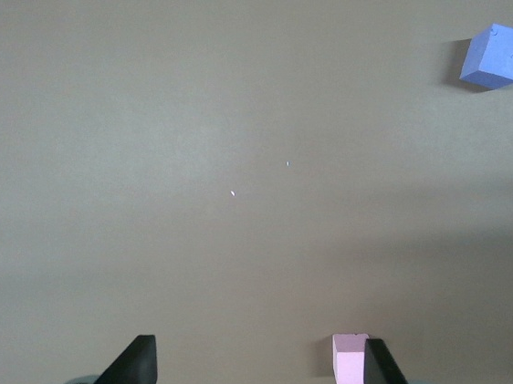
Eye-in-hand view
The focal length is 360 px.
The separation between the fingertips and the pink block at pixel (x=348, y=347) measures 0.449 m.
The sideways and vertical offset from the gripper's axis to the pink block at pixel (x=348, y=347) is 0.116 m to the right and 0.175 m down.
